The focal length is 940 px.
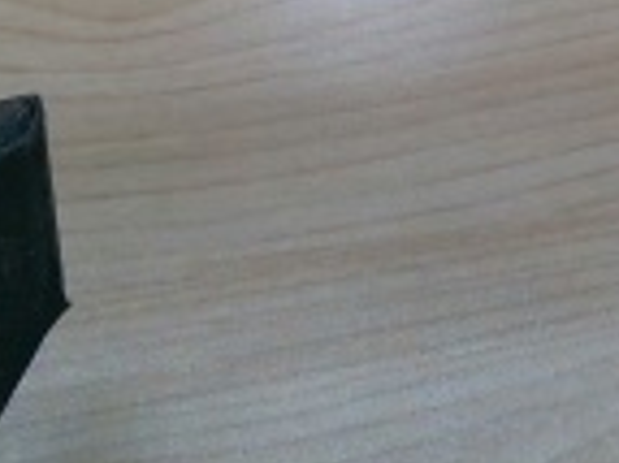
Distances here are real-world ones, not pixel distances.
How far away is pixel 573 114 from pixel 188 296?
0.221ft

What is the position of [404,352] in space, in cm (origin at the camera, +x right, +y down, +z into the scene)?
(1.3, 1.6, 12.4)

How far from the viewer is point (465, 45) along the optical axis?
155mm

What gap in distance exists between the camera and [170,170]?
0.138 metres

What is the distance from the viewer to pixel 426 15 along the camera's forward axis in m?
0.158

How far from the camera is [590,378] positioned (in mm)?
124

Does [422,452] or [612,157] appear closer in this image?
[422,452]

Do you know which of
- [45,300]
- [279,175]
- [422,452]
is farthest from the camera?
[279,175]

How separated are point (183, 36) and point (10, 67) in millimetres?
27

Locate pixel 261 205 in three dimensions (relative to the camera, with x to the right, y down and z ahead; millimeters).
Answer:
(-7, -4, 136)

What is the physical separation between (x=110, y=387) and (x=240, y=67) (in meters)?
0.056

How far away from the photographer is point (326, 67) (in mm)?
151

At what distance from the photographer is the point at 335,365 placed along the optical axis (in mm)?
123

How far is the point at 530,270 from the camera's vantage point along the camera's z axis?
132 mm

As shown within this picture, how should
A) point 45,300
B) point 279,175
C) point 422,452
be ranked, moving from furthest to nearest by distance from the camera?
point 279,175 > point 422,452 > point 45,300

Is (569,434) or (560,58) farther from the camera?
(560,58)

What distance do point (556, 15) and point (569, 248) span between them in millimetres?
48

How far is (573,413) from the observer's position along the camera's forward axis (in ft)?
0.396

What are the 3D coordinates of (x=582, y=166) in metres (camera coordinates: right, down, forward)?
(0.042, -0.010, 0.142)

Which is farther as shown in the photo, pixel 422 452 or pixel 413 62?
pixel 413 62

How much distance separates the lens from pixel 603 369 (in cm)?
12.4

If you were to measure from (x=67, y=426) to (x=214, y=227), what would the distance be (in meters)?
0.033
